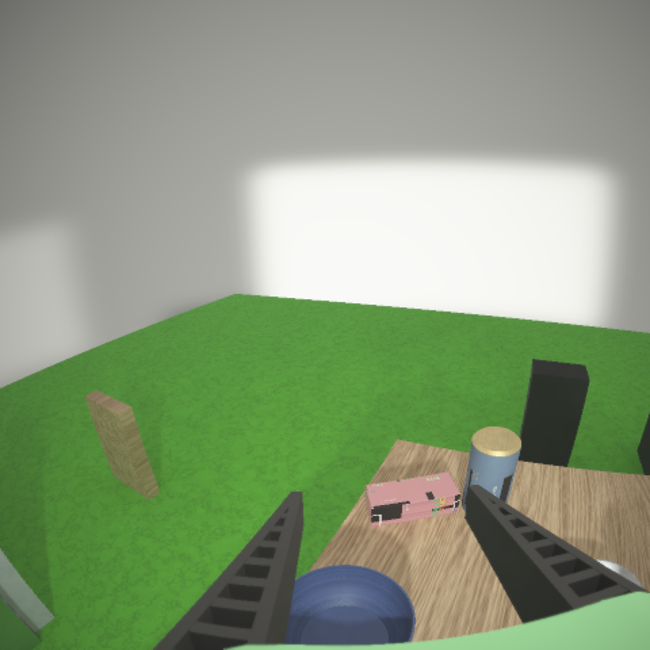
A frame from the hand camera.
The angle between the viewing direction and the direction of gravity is 72°.
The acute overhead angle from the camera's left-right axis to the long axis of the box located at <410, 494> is 5°.
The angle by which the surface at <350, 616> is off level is 0°.
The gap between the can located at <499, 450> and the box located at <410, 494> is 0.8 cm.
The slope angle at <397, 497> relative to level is 1°.
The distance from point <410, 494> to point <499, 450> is 13.6 cm.
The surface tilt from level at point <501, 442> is 0°.
